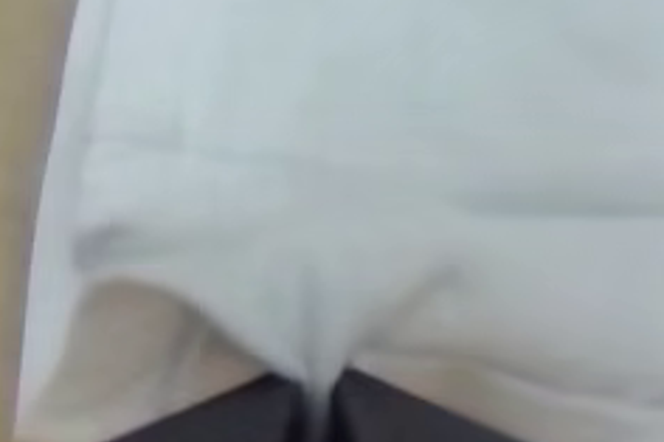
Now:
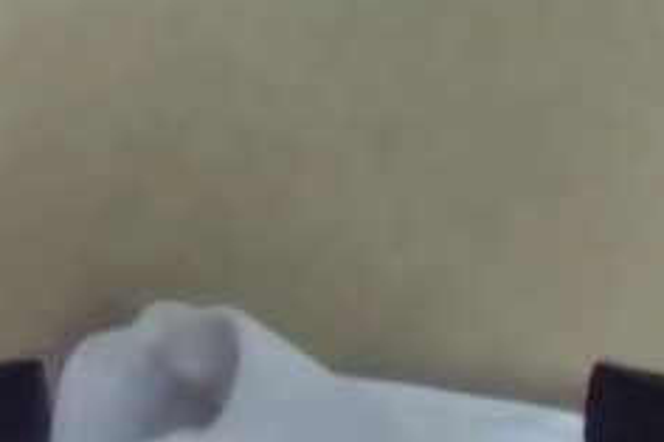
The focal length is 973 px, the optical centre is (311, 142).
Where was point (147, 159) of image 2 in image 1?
out of view
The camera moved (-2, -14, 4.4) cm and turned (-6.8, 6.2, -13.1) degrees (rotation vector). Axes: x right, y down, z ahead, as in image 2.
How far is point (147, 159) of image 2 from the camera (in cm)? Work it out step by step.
In image 1: out of view, so can't triangulate
Depth ≈ 16.5 cm
